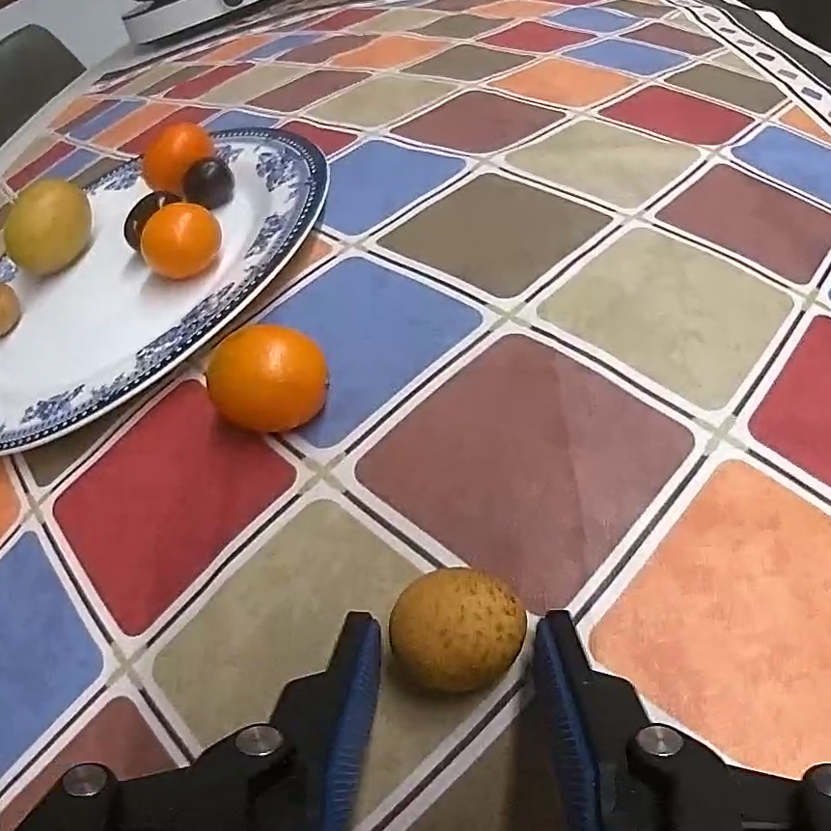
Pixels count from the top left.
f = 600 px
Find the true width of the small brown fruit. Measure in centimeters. roughly 2.7 cm
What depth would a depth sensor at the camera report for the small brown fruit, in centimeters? Maybe 10.9 cm.
